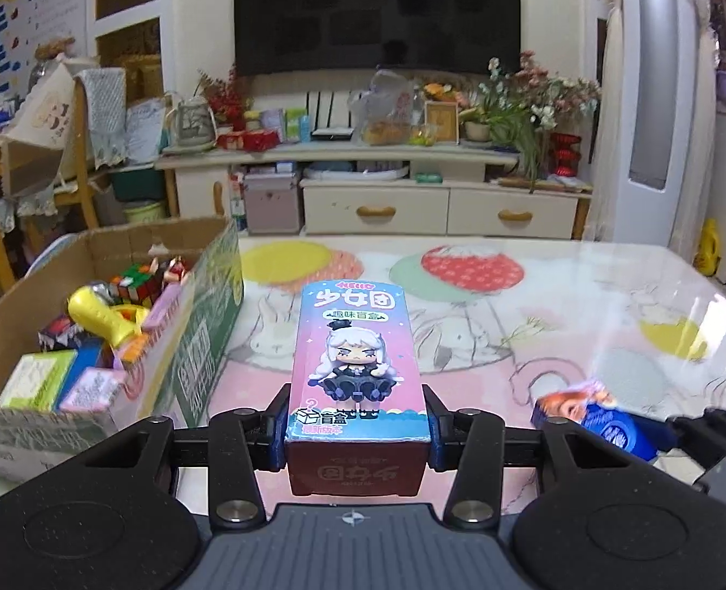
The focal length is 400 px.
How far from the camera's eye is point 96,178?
121.9 cm

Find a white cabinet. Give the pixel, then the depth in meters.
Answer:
[380,208], 1.298 meters

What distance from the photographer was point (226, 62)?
130.2cm

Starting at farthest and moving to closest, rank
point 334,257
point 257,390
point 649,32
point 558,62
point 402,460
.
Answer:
point 558,62 → point 649,32 → point 334,257 → point 257,390 → point 402,460

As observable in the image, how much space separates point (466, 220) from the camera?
1.308 metres

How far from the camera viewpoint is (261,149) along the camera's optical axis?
1.229 metres

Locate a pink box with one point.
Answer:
[357, 354]

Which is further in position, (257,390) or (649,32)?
(649,32)

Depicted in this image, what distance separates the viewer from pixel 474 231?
132.6 cm

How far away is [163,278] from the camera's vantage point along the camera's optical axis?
1.179 feet

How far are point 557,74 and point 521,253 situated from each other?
1215mm

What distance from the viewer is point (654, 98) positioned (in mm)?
982

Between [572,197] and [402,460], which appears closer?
[402,460]

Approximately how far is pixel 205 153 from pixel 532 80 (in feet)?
3.919

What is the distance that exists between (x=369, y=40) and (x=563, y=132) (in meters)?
0.778

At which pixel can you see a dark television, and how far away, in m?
[377,11], 1.183 m

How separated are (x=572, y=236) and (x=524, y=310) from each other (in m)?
1.120

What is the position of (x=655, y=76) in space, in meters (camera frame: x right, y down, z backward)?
(0.982, -0.736, -0.943)

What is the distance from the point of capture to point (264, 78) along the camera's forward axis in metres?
1.344

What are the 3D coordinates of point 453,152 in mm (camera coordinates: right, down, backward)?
(293, -460, -1240)
